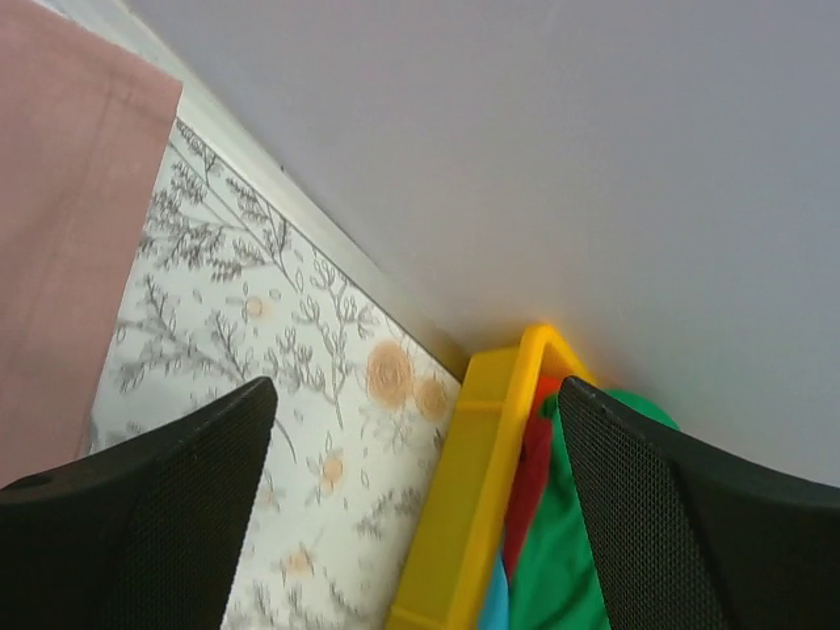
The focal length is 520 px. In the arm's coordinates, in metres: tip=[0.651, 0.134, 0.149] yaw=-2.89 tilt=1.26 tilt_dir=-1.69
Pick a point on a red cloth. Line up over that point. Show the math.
Red cloth: at (528, 479)
Spot straight below the gripper: (214, 404)
Offset right in the picture ~ 0.139 m
Offset up in the picture ~ -0.036 m
Picture right, in the arm's axes = (cos(yaw), sin(yaw)) = (cos(-2.89), sin(-2.89)) = (-0.969, -0.249)
Picture up, in the arm's axes = (-sin(yaw), cos(yaw)) = (0.249, -0.969)
Move = offset right * picture right + offset up * picture up = 0.139 * (-0.969, -0.249) + (-0.036) * (0.249, -0.969) = (-0.144, 0.000) m
Goal = tip + move = (0.651, 0.134) + (-0.144, 0.000) = (0.507, 0.134) m
Distance to move = sqrt((-0.144)**2 + 0.000**2) = 0.144 m
Lined up already (within 0.02 m)? 0.144 >= 0.02, so no
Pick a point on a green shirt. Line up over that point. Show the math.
Green shirt: at (558, 578)
Spot straight below the gripper: (214, 404)
Offset right in the picture ~ 0.160 m
Offset up in the picture ~ -0.088 m
Picture right, in the arm's axes = (cos(yaw), sin(yaw)) = (cos(-2.89), sin(-2.89)) = (-0.969, -0.249)
Picture up, in the arm's axes = (-sin(yaw), cos(yaw)) = (0.249, -0.969)
Move = offset right * picture right + offset up * picture up = 0.160 * (-0.969, -0.249) + (-0.088) * (0.249, -0.969) = (-0.177, 0.045) m
Goal = tip + move = (0.651, 0.134) + (-0.177, 0.045) = (0.474, 0.179) m
Distance to move = sqrt((-0.177)**2 + 0.045**2) = 0.183 m
Lined up already (within 0.02 m)? 0.183 >= 0.02, so no
